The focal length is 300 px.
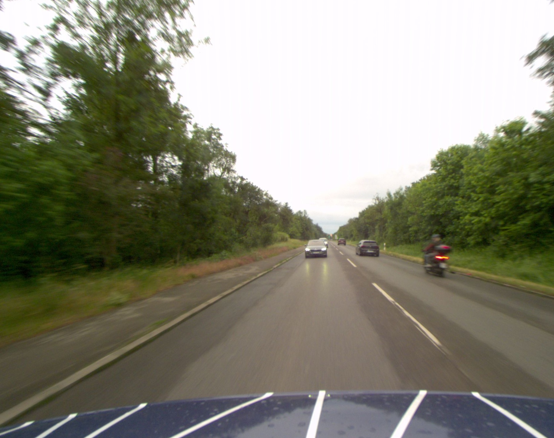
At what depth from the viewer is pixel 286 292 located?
9105mm

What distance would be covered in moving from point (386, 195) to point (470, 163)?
71.9 feet

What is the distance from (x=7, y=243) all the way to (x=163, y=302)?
3503 mm

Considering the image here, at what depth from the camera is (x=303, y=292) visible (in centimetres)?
890

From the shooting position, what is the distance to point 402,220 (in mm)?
34576

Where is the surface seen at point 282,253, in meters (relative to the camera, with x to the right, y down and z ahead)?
(0.83, 3.53, 29.93)

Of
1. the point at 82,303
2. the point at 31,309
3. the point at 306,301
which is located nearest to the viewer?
the point at 31,309

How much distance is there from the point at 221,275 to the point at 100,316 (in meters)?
6.84

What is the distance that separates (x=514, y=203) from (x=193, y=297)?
1548 centimetres

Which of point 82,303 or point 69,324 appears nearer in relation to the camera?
point 69,324

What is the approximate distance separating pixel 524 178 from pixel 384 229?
35755 millimetres

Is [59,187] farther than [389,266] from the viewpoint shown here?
No

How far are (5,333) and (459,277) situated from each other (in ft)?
36.3

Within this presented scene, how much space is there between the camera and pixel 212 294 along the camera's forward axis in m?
9.18

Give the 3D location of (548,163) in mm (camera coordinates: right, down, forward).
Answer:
(13989, -2883, 13556)

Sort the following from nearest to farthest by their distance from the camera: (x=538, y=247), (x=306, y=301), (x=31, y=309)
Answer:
(x=31, y=309)
(x=306, y=301)
(x=538, y=247)

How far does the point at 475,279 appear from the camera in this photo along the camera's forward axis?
10.6 m

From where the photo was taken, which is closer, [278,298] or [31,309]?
[31,309]

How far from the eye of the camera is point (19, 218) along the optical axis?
26.8 feet

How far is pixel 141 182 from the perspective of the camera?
1234 centimetres

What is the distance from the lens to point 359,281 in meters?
10.6

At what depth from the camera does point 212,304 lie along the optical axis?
768 centimetres

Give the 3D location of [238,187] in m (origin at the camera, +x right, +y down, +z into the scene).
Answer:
(-3.83, -3.37, 34.48)
